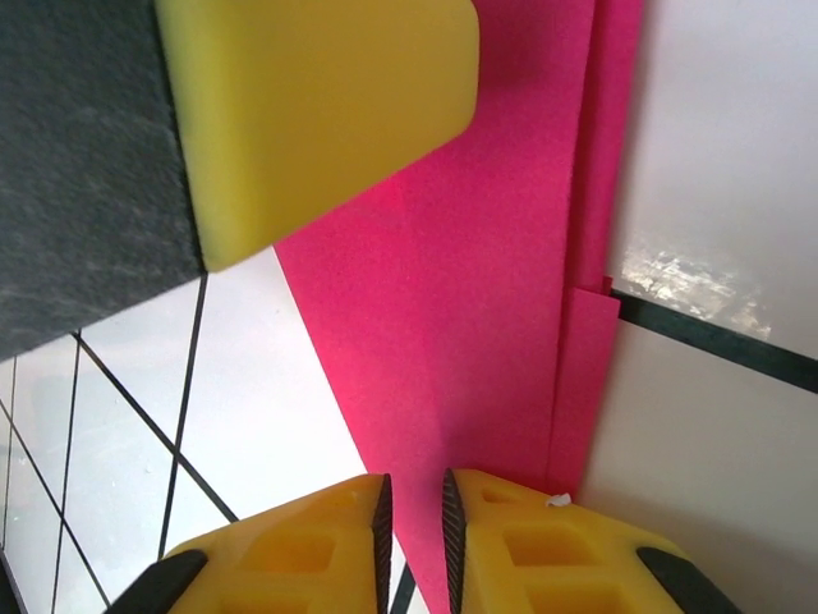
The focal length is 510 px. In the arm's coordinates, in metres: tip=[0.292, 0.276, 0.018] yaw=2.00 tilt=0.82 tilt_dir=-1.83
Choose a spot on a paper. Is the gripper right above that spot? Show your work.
Paper: at (473, 294)
Where the gripper would land: (441, 489)
Gap right in the picture ≈ 0.009 m
Gap up in the picture ≈ 0.037 m
Picture right, in the arm's axes = (cos(yaw), sin(yaw)) = (cos(2.00), sin(2.00)) = (-0.416, 0.909)
Picture up, in the arm's axes = (-sin(yaw), cos(yaw)) = (-0.909, -0.416)
Move = gap right * picture right + gap up * picture up = 0.009 * (-0.416, 0.909) + 0.037 * (-0.909, -0.416) = (-0.037, -0.007) m
Target = tip + move = (0.292, 0.276) + (-0.037, -0.007) = (0.255, 0.269) m
Length of the move = sqrt((-0.037)^2 + (-0.007)^2) = 0.038 m
Lined up (within 0.02 m)? 0.038 >= 0.02, so no
